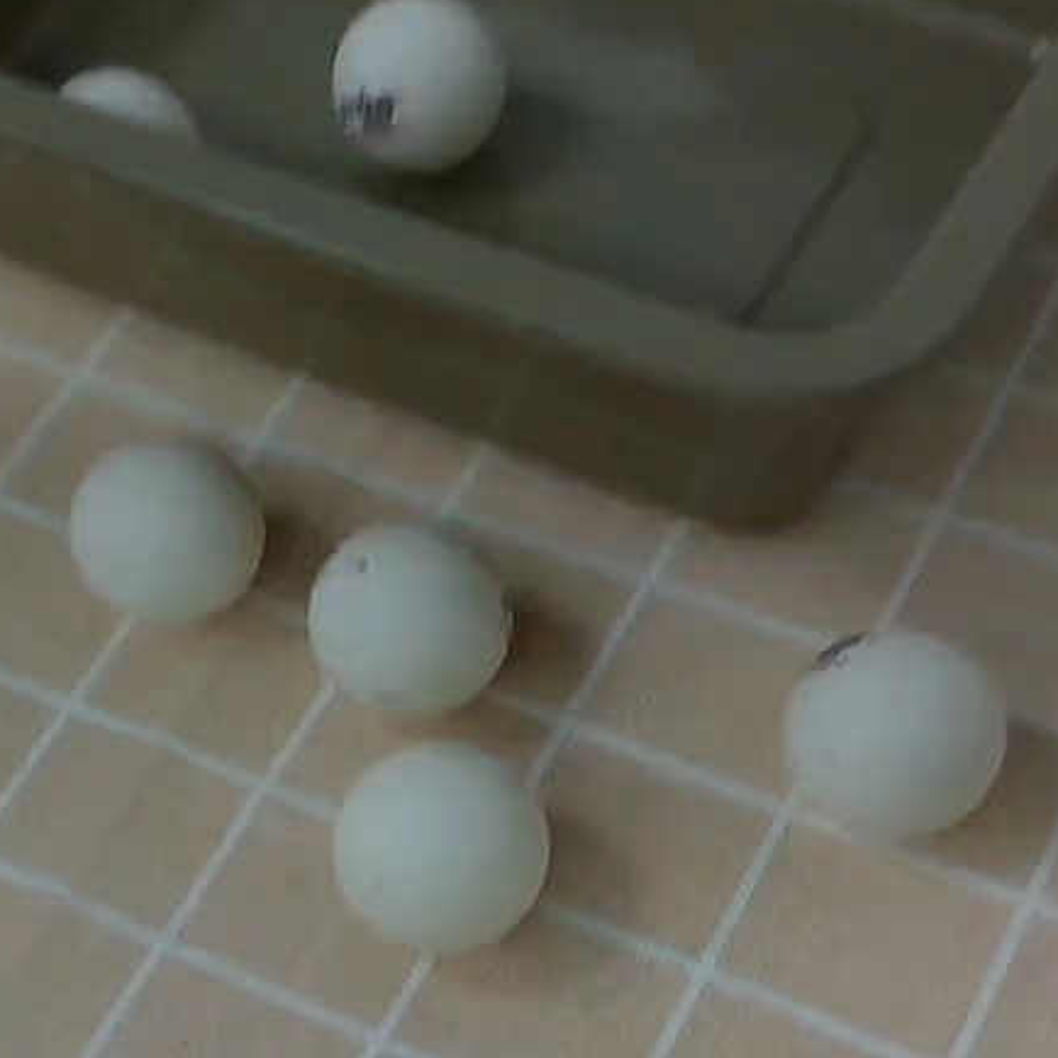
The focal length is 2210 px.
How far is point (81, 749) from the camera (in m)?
0.45
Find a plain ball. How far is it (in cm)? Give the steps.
Location: (164, 508)
Opposite edges: (69, 533), (264, 533)
Apparent size = 264 - 69 = 195 px
Actual size ≈ 3.9 cm
Depth = focal length × actual size / apparent size = 2210 × 3.9 / 195 = 44.2 cm
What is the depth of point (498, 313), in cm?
38.6
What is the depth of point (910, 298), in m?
0.38
